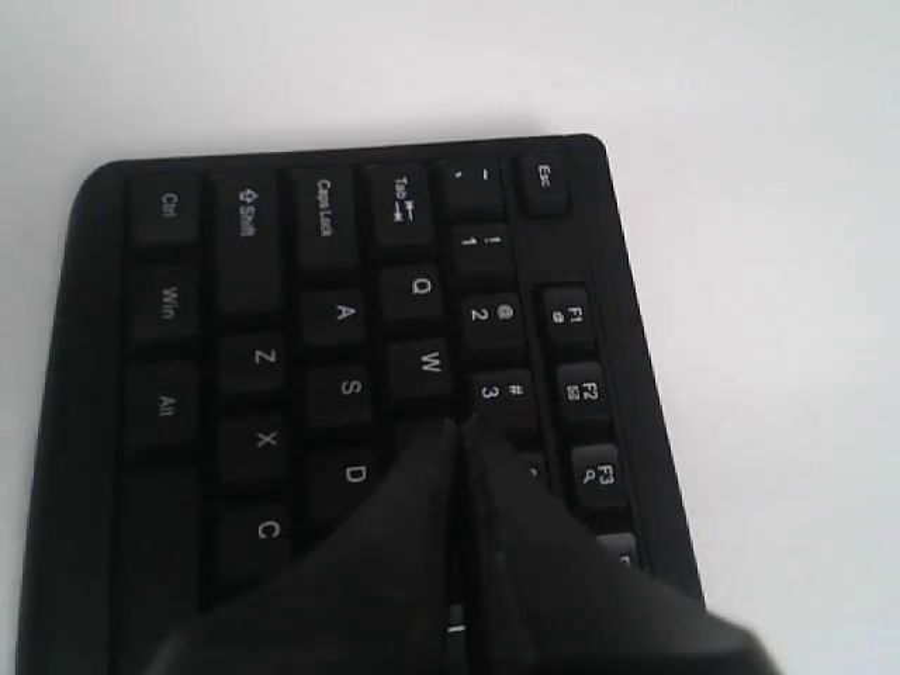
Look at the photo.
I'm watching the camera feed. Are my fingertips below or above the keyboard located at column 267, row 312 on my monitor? Below
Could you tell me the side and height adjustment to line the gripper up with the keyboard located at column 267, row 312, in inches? 1.7 in left, 0.7 in up
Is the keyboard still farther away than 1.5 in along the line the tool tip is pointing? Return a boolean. True
